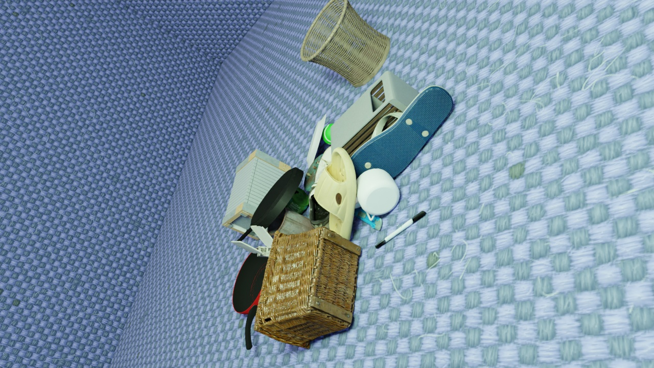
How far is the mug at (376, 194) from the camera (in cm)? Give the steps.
Edge pixels: (378, 168), (378, 215)
Physical span parallel to the image plane: about 10.8 cm
Span in the image = 215 - 168 = 47 px
Focal length: about 470 px
Distance from the camera = focal length * physical span / span in the image = 470 * 10.8 / 47 = 108.0 cm
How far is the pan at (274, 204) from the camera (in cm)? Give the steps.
Edge pixels: (293, 167), (241, 241)
Physical span parallel to the image plane: about 26.7 cm
Span in the image = sqrt((293 - 241)^2 + (241 - 167)^2) = 90 px
Distance from the camera = focal length * physical span / span in the image = 470 * 26.7 / 90 = 139.4 cm
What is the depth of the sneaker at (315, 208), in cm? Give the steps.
Edge pixels: (324, 151), (322, 226)
Physical span parallel to the image plane: about 19.7 cm
Span in the image = sqrt((324 - 322)^2 + (226 - 151)^2) = 75 px
Distance from the camera = focal length * physical span / span in the image = 470 * 19.7 / 75 = 123.5 cm
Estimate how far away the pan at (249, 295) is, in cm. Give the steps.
Edge pixels: (263, 257), (247, 349)
Physical span parallel to the image plane: about 27.5 cm
Span in the image = sqrt((263 - 247)^2 + (349 - 257)^2) = 93 px
Distance from the camera = focal length * physical span / span in the image = 470 * 27.5 / 93 = 139.0 cm
